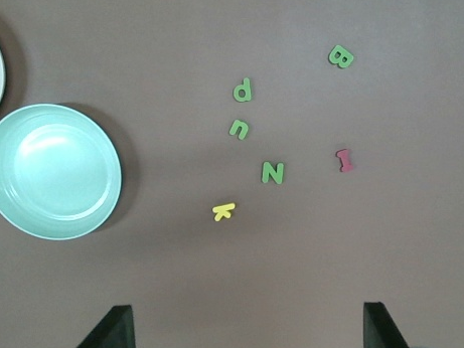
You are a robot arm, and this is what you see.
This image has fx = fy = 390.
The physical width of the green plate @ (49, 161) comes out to 198 mm.
